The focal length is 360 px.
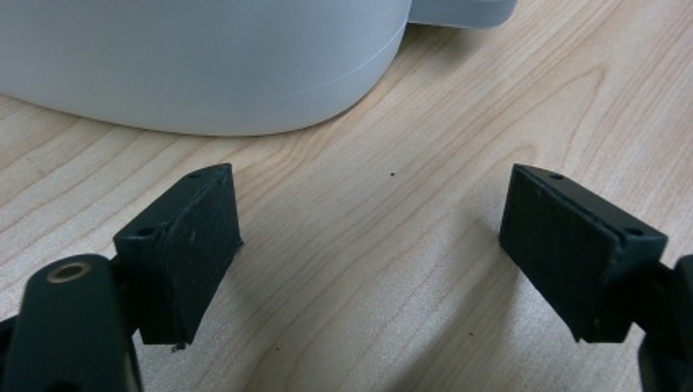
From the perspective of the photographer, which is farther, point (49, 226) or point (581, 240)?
point (49, 226)

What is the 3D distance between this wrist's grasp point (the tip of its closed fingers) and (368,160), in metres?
0.01

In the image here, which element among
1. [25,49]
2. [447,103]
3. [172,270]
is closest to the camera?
[172,270]

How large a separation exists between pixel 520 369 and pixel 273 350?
0.207 ft

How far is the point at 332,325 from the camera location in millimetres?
94

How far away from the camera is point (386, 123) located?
4.74 inches

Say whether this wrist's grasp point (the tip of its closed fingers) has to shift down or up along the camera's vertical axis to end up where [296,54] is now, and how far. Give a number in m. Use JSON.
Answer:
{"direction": "up", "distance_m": 0.031}

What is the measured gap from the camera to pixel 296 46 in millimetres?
86

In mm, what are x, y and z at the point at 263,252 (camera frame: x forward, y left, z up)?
(102, 24, -16)

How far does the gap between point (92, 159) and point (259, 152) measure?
2.10 inches

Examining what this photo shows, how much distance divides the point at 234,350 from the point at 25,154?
9.5cm

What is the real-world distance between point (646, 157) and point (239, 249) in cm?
13.4

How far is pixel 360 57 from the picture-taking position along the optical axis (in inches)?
3.89

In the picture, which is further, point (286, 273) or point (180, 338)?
point (286, 273)

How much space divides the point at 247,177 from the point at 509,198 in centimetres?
7.5

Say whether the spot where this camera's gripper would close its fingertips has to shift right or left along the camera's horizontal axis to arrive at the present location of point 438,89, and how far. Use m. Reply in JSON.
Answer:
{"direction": "right", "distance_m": 0.028}

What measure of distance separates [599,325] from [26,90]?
0.16 m

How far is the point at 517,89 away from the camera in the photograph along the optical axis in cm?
12.7

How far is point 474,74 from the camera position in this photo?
0.13 metres

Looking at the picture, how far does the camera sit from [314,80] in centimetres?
9.7

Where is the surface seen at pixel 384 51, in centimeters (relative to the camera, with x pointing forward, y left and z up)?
(10.6, -1.1, 4.3)

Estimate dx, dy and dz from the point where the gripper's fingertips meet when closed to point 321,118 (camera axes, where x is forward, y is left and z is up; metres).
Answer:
(0.005, 0.013, 0.020)

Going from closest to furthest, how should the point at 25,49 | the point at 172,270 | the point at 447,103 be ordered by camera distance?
the point at 172,270 < the point at 25,49 < the point at 447,103

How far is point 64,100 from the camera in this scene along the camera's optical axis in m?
0.11

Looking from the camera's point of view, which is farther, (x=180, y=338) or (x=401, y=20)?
(x=401, y=20)

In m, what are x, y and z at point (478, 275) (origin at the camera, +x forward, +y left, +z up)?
(0.100, -0.037, -0.022)

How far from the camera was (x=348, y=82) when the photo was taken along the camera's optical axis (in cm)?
10.3
